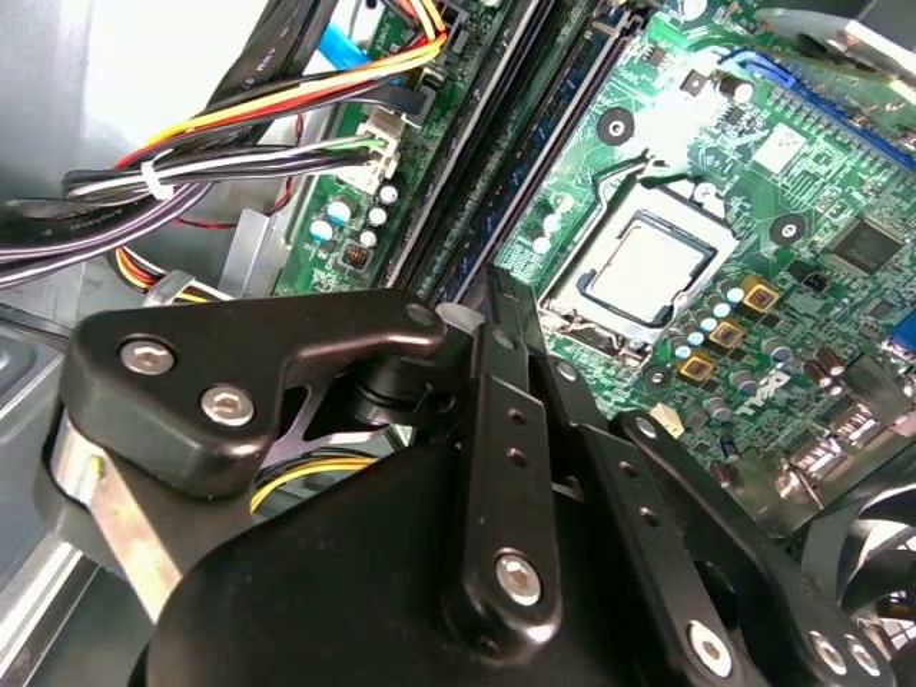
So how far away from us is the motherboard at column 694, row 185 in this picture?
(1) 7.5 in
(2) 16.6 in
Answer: 1
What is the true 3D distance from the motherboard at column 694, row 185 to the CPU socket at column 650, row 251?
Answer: 1.0 in
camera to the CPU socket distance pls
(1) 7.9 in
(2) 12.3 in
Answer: 1
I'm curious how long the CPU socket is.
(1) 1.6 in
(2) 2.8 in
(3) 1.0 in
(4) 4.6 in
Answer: 2
